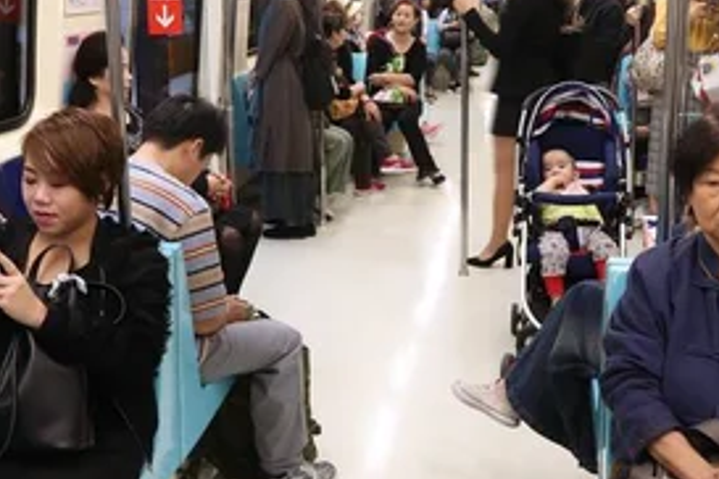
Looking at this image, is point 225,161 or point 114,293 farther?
point 225,161

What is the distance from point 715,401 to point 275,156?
15.9ft

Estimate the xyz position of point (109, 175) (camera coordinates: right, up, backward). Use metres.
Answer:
(-0.58, 0.15, -2.67)

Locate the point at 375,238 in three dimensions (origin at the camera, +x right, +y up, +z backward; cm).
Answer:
(10, 1, -746)

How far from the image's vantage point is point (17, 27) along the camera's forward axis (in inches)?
211

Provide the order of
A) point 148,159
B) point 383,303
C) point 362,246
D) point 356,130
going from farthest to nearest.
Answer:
point 356,130 → point 362,246 → point 383,303 → point 148,159

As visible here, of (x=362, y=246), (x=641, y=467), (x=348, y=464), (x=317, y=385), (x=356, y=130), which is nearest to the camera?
(x=641, y=467)

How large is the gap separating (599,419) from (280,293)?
3.12 metres

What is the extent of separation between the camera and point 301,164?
7174 mm

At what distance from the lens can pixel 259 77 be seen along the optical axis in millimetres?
7139

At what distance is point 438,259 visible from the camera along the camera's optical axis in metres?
6.90

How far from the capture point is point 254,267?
6.70m

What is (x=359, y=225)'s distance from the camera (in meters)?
7.86

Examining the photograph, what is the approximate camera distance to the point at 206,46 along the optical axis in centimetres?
741

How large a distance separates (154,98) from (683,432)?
607cm

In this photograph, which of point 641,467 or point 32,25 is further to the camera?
point 32,25

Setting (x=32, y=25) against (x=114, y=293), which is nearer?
(x=114, y=293)

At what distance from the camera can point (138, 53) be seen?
7.82 metres

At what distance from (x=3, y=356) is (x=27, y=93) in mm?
3045

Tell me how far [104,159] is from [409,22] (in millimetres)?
7366

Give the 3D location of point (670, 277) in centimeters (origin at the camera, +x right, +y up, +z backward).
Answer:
(71, -9, -263)

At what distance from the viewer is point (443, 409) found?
4.64 metres

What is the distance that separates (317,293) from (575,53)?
1.86 metres
